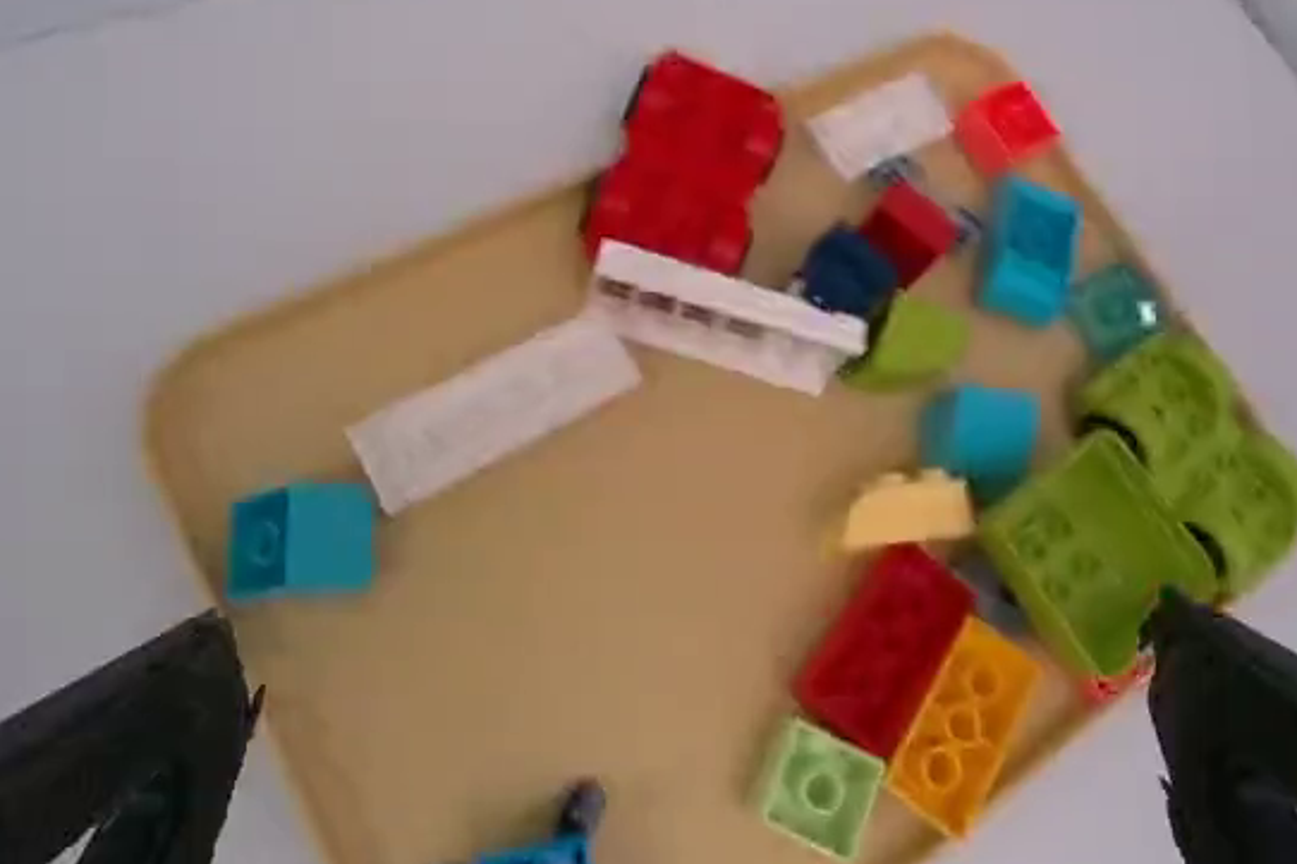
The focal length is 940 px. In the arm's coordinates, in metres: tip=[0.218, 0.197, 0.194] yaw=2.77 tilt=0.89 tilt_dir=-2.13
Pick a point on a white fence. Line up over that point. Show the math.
White fence: at (728, 319)
Going straight down, the gripper lands at: (543, 707)
Gap right in the picture ≈ 0.057 m
Gap up in the picture ≈ 0.129 m
Picture right, in the arm's axes = (cos(yaw), sin(yaw)) = (cos(2.77), sin(2.77)) = (-0.932, 0.363)
Picture up, in the arm's axes = (-sin(yaw), cos(yaw)) = (-0.363, -0.932)
Move = gap right × picture right + gap up × picture up = 0.057 × (-0.932, 0.363) + 0.129 × (-0.363, -0.932) = (-0.100, -0.100) m
New position = tip + move = (0.218, 0.197) + (-0.100, -0.100) = (0.118, 0.097) m
Length of the move = √((-0.100)² + (-0.100)²) = 0.141 m
Lined up before the move (within 0.02 m)? 0.141 ≥ 0.02, so no
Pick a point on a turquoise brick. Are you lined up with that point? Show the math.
Turquoise brick: at (317, 544)
Going straight down, the gripper lands at: (543, 707)
Gap right in the picture ≈ -0.072 m
Gap up in the picture ≈ 0.045 m
Picture right, in the arm's axes = (cos(yaw), sin(yaw)) = (cos(2.77), sin(2.77)) = (-0.932, 0.363)
Picture up, in the arm's axes = (-sin(yaw), cos(yaw)) = (-0.363, -0.932)
Move = gap right × picture right + gap up × picture up = -0.072 × (-0.932, 0.363) + 0.045 × (-0.363, -0.932) = (0.051, -0.068) m
New position = tip + move = (0.218, 0.197) + (0.051, -0.068) = (0.269, 0.129) m
Length of the move = √(0.051² + (-0.068)²) = 0.085 m
Lined up (within 0.02 m)? 0.085 ≥ 0.02, so no
